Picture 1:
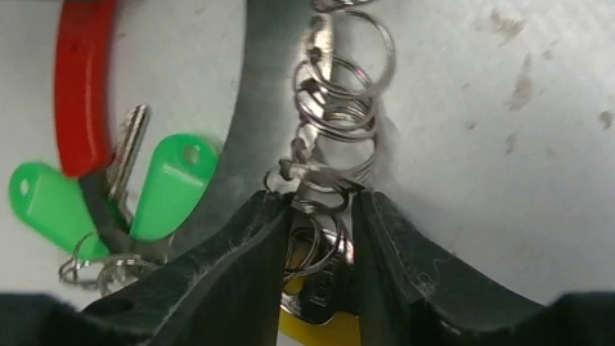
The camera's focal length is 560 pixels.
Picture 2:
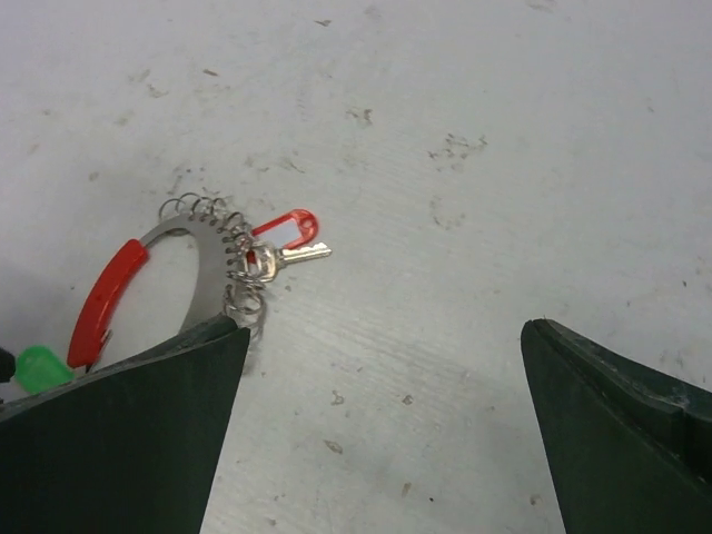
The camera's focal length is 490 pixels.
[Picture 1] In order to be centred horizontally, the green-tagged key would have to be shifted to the right.
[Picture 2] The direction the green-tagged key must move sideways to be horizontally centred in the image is right.
